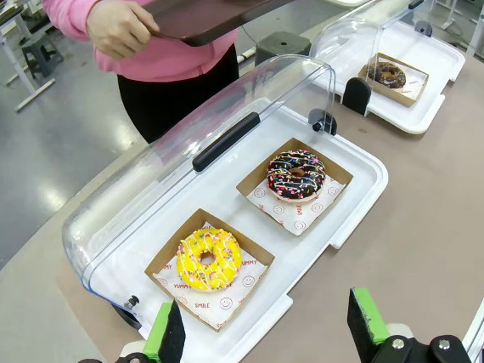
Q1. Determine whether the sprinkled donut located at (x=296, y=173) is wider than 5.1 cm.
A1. Yes

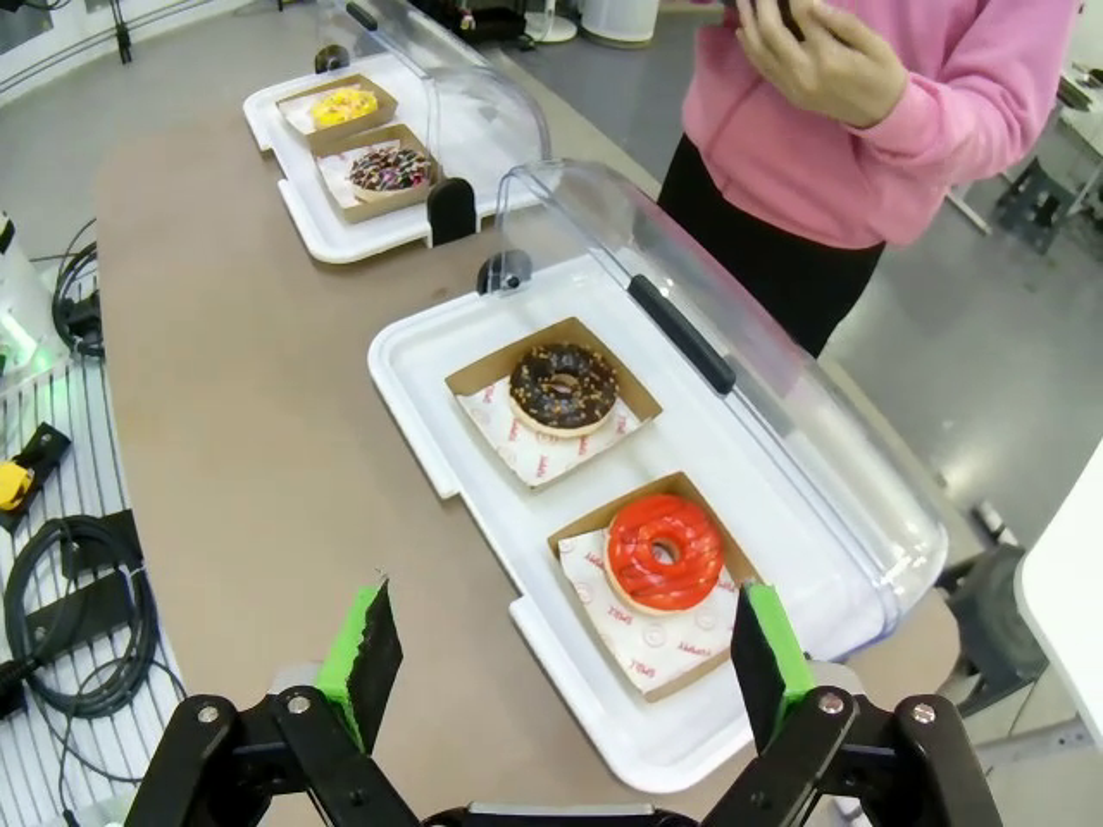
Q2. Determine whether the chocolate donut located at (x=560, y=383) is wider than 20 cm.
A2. No

